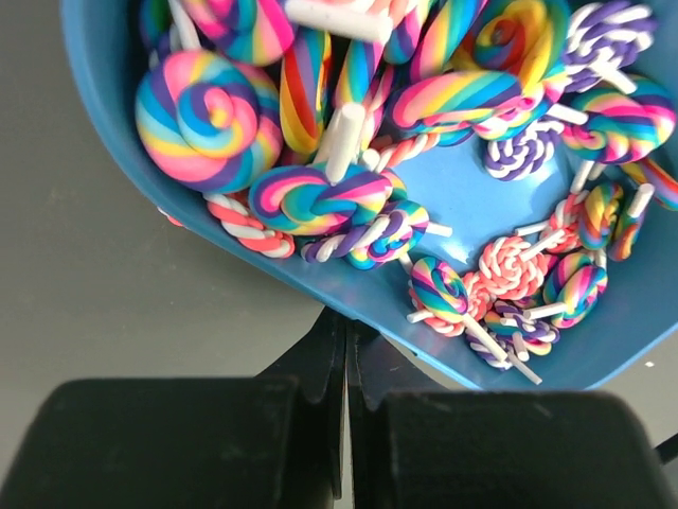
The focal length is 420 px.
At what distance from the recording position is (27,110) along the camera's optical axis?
9.8cm

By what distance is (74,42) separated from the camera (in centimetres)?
7.1

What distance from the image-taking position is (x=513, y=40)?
0.100m

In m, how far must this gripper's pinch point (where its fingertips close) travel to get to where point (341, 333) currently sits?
0.041

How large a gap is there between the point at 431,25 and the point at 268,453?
0.321 ft

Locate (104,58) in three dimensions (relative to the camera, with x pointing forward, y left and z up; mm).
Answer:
(78, 46, 38)

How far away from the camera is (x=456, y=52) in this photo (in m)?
0.107

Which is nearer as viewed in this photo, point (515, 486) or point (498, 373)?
point (515, 486)

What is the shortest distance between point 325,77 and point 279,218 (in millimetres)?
34

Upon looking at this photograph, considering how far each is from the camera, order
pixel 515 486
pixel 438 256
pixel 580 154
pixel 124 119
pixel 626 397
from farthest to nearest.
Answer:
pixel 626 397 → pixel 438 256 → pixel 580 154 → pixel 124 119 → pixel 515 486

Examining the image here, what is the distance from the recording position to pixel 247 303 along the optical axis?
146 millimetres

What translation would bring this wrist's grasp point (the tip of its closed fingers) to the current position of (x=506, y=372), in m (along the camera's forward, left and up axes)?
(0.015, -0.064, -0.028)

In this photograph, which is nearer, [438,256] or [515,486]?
[515,486]

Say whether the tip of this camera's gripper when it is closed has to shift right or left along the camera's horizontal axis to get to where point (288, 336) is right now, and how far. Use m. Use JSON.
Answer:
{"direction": "left", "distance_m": 0.022}

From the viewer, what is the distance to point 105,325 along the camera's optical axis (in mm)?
136

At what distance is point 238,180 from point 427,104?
4.9 cm

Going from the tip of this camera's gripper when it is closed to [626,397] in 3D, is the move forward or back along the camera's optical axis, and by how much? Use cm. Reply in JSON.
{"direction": "forward", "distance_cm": 10.9}

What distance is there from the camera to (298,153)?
0.101m

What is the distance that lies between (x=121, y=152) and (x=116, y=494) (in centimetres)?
7.3

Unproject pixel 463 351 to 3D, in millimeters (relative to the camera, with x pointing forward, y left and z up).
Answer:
(156, -45, -36)

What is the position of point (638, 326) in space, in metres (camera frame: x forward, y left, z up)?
(0.153, -0.110, -0.027)

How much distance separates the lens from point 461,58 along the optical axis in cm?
10.7

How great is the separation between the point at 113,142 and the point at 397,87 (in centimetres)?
6.7

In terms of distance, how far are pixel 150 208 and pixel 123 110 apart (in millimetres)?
38

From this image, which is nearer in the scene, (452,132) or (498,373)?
(452,132)

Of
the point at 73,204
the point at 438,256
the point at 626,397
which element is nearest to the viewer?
the point at 73,204

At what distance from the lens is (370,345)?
0.099m
